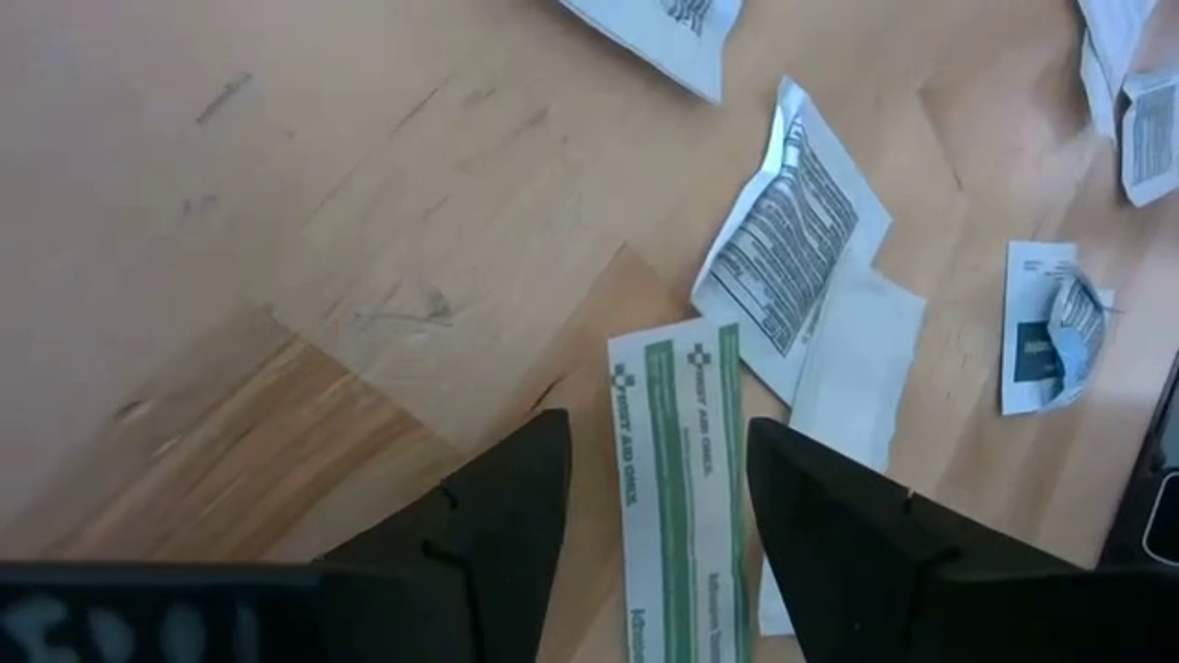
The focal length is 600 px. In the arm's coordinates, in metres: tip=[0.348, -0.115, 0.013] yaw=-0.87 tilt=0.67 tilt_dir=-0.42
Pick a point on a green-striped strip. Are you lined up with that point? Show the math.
Green-striped strip: at (680, 481)
Spot straight below the gripper: (627, 435)
Gap right in the picture ≈ 0.014 m
Gap up in the picture ≈ -0.012 m
Picture right, in the arm's axes = (cos(yaw), sin(yaw)) = (cos(-0.87), sin(-0.87)) = (0.645, -0.764)
Picture up, in the arm's axes = (-sin(yaw), cos(yaw)) = (0.764, 0.645)
Move = gap right × picture right + gap up × picture up = 0.014 × (0.645, -0.764) + (-0.012) × (0.764, 0.645) = (0.000, -0.018) m
Target = tip + move = (0.348, -0.115) + (0.000, -0.018) = (0.348, -0.133) m
Distance to move = √(0.000² + (-0.018)²) = 0.018 m
Lined up (within 0.02 m)? 0.018 < 0.02, so yes
